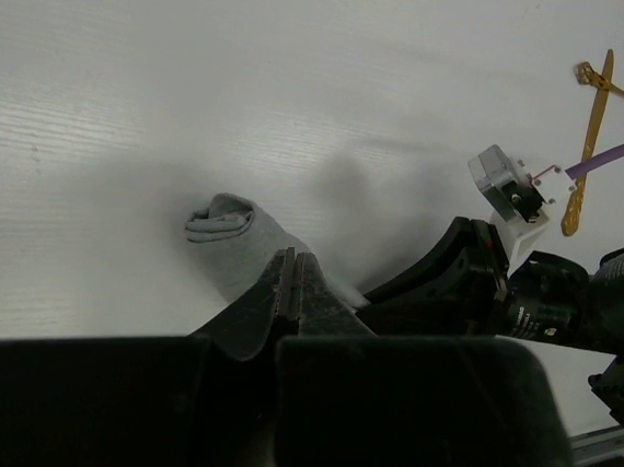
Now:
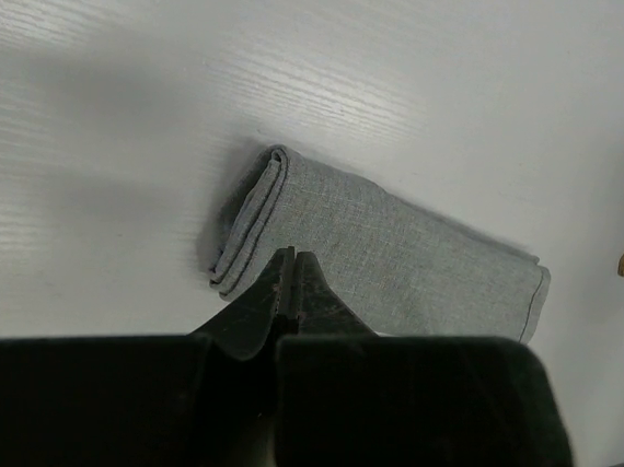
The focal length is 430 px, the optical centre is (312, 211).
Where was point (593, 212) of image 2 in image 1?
hidden
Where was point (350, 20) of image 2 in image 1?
[291, 62]
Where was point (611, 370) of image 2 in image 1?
hidden
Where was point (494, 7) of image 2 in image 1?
[394, 39]
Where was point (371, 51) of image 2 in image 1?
[309, 80]
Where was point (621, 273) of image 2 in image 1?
[565, 234]
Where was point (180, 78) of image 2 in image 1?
[182, 112]
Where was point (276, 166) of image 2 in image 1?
moved
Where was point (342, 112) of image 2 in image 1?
[295, 123]
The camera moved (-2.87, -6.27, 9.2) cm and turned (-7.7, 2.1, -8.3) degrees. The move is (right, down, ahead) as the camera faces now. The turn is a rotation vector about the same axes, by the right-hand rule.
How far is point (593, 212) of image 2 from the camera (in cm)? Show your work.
In image 1: hidden, so can't triangulate
Estimated depth ~ 37.3 cm
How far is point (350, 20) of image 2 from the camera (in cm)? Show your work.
In image 1: (291, 62)
Lens distortion: small
With the camera's turn undone = (291, 62) rotated by (7.7, -2.1, 8.3) degrees = (301, -9)
Parallax in x = 301 - 350 = -49 px
Pixels from centre = 301 - 312 = -11 px
Depth = (focal length * move right - pixels from centre * move ahead) / parallax = (430 * (-2.87) - (-11) * 9.2) / (-49) = (-1234.1 - (-101.2)) / (-49) = -1132.9 / (-49) = 23.1 cm
